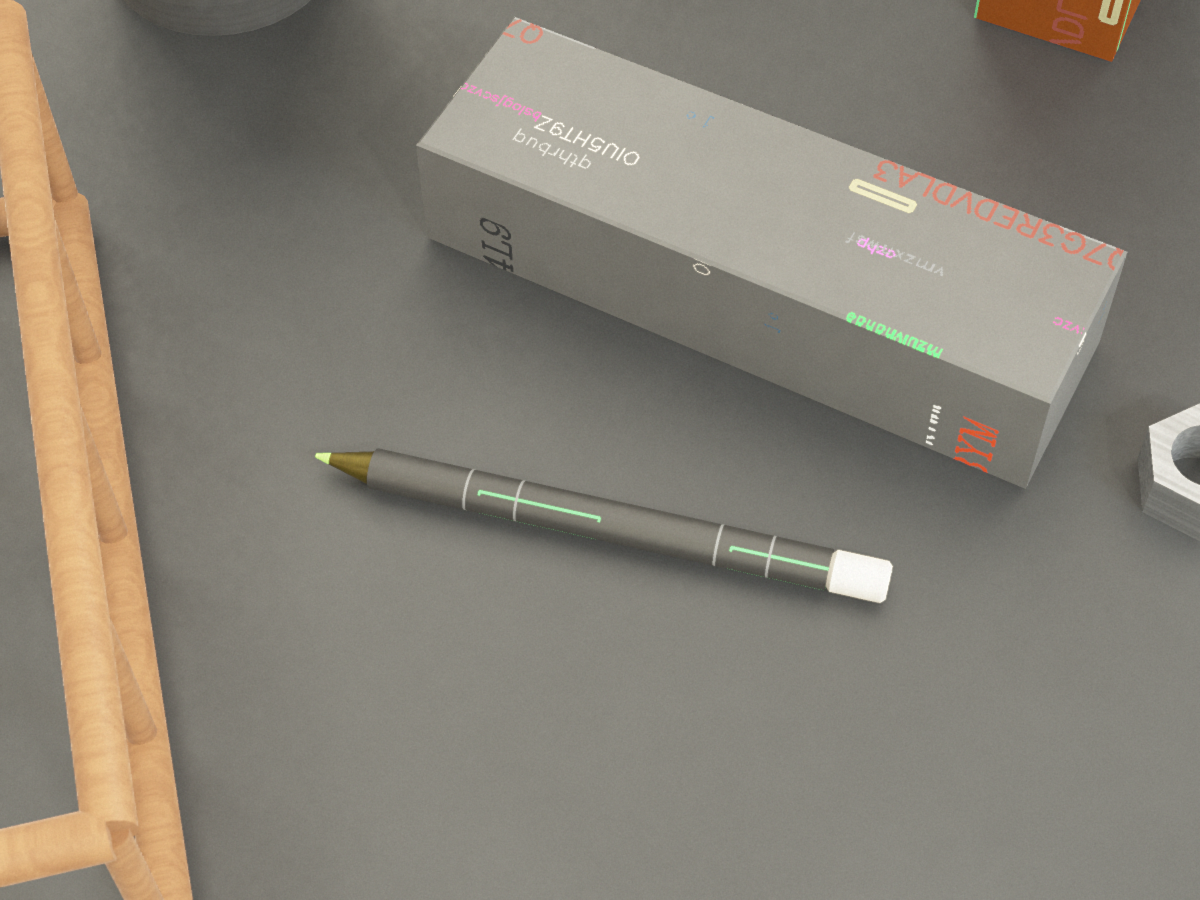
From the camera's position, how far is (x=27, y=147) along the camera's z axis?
1.490 ft

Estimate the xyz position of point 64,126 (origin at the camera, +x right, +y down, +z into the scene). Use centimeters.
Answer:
(-14.0, -8.5, 56.0)

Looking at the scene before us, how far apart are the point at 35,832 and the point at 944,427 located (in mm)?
226

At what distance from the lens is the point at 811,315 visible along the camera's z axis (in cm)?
48.3

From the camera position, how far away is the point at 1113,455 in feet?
1.641

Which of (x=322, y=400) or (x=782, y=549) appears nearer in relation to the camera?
(x=782, y=549)

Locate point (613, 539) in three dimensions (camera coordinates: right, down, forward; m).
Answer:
(0.003, 0.020, 0.483)

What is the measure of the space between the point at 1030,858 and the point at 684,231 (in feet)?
0.523

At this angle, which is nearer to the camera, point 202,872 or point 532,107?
point 202,872

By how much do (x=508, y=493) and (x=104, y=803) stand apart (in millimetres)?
141

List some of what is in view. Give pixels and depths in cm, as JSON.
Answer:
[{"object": "pen", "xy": [618, 522], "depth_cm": 48.1}]

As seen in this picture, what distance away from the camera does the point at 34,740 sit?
463mm

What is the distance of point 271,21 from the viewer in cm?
57.8

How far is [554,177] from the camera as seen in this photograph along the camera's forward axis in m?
0.501

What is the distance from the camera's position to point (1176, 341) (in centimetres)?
51.8

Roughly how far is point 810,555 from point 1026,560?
0.051 meters

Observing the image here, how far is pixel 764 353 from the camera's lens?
0.504 meters
